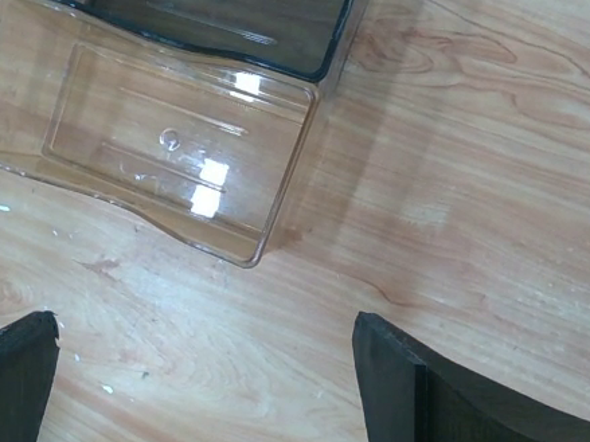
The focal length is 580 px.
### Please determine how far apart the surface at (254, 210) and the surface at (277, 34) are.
3.6 inches.

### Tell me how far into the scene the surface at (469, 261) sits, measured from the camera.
11.5 inches.

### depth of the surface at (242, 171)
12.2 inches.

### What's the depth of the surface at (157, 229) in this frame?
12.4 inches.

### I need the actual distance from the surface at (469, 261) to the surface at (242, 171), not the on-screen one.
4.8 inches.

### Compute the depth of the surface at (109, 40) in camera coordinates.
12.6 inches.

